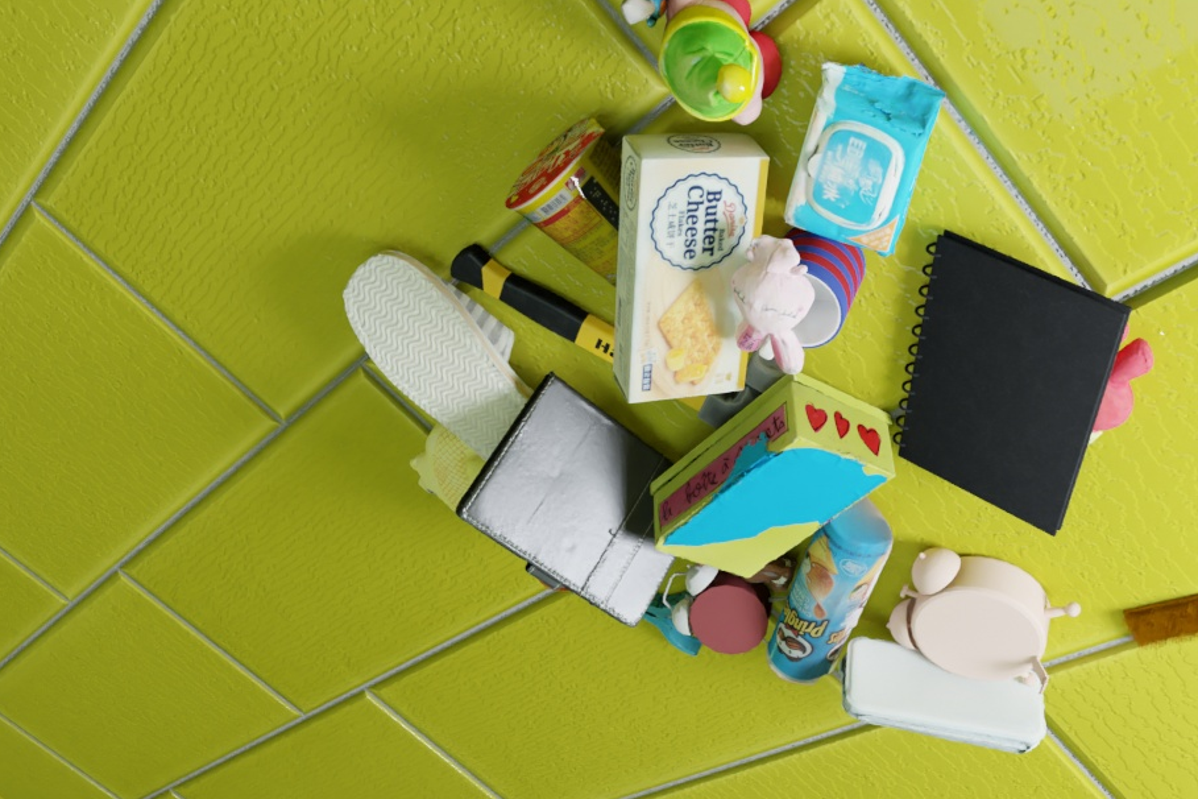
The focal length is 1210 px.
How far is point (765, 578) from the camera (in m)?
1.22
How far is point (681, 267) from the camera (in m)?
0.94
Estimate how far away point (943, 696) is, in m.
1.19
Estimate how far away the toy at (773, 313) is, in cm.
92.7
